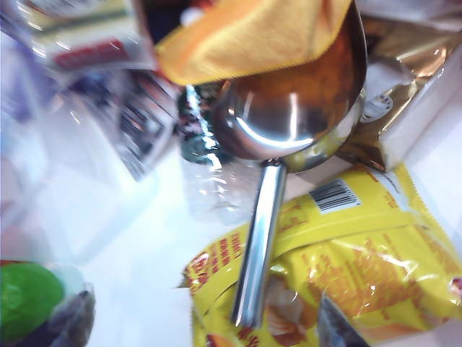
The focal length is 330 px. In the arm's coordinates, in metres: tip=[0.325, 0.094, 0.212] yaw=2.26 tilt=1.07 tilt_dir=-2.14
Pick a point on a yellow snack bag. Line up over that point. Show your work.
Yellow snack bag: at (362, 240)
Where the gripper would land: (346, 321)
Error right in the image ≈ 0.027 m
Error up in the image ≈ 0.044 m
Image right, in the arm's axes = (cos(yaw), sin(yaw)) = (cos(2.26), sin(2.26)) = (-0.636, 0.772)
Image up, in the arm's axes = (-sin(yaw), cos(yaw)) = (-0.772, -0.636)
Move = error right × image right + error up × image up = 0.027 × (-0.636, 0.772) + 0.044 × (-0.772, -0.636) = (-0.051, -0.007) m
Target = tip + move = (0.325, 0.094) + (-0.051, -0.007) = (0.274, 0.087) m
Distance to move = √((-0.051)² + (-0.007)²) = 0.051 m
Lined up to begin with (within 0.02 m)? 0.051 ≥ 0.02, so no
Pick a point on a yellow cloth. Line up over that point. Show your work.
Yellow cloth: at (242, 37)
Where the gripper would land: (346, 321)
Error right in the image ≈ -0.026 m
Error up in the image ≈ 0.184 m
Image right, in the arm's axes = (cos(yaw), sin(yaw)) = (cos(2.26), sin(2.26)) = (-0.636, 0.772)
Image up, in the arm's axes = (-sin(yaw), cos(yaw)) = (-0.772, -0.636)
Move = error right × image right + error up × image up = -0.026 × (-0.636, 0.772) + 0.184 × (-0.772, -0.636) = (-0.126, -0.137) m
Target = tip + move = (0.325, 0.094) + (-0.126, -0.137) = (0.199, -0.043) m
Distance to move = √((-0.126)² + (-0.137)²) = 0.186 m
Lined up to begin with (within 0.02 m)? 0.186 ≥ 0.02, so no
